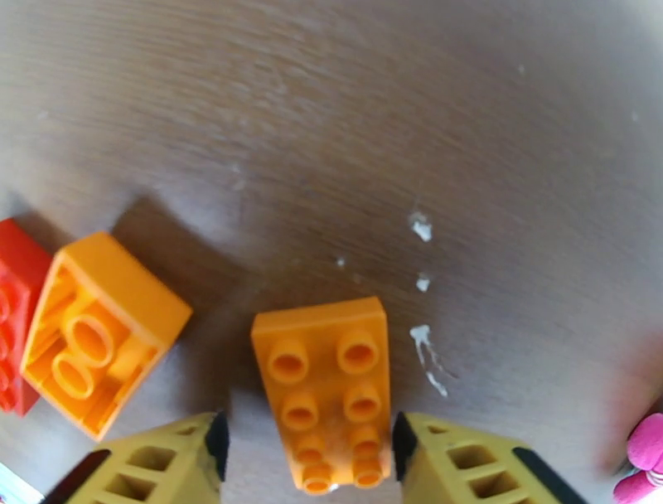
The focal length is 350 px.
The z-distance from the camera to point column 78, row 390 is 2.6 inches.
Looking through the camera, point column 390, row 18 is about 2.5 inches away.
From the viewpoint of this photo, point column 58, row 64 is 2.4 inches away.
